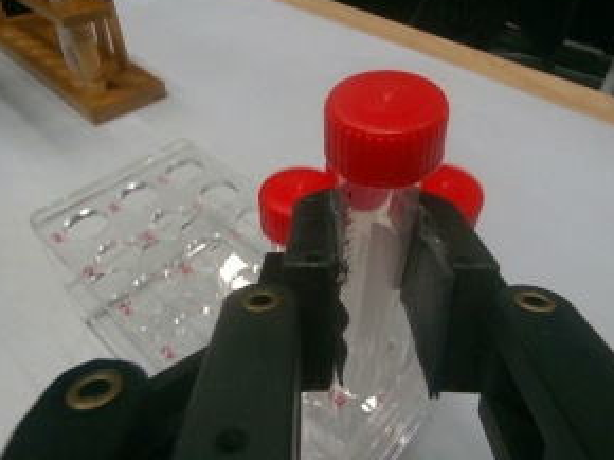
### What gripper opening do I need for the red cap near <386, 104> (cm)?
1.6

